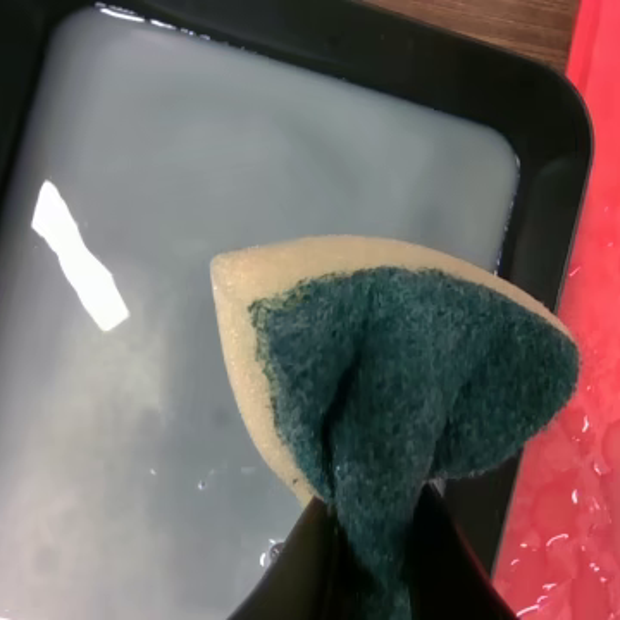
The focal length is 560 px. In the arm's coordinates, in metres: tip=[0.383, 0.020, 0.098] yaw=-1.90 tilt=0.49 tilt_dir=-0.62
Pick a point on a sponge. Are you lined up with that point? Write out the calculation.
Sponge: at (403, 362)
Spot straight below the gripper: (373, 508)
Error right in the picture ~ 0.002 m
Error up in the picture ~ 0.026 m
Picture right, in the arm's axes = (cos(yaw), sin(yaw)) = (cos(-1.90), sin(-1.90)) = (-0.323, -0.946)
Picture up, in the arm's axes = (-sin(yaw), cos(yaw)) = (0.946, -0.323)
Move = error right * picture right + error up * picture up = 0.002 * (-0.323, -0.946) + 0.026 * (0.946, -0.323) = (0.024, -0.010) m
Target = tip + move = (0.383, 0.020) + (0.024, -0.010) = (0.407, 0.010) m
Distance to move = sqrt(0.024**2 + (-0.010)**2) = 0.026 m
Lined up (within 0.02 m)? 0.026 >= 0.02, so no
